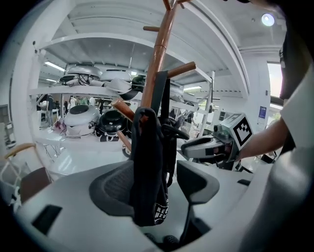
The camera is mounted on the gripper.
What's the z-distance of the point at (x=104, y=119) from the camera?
approximately 25.2 inches
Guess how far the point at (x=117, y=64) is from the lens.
approximately 31.6 inches
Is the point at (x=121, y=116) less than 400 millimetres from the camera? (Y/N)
N
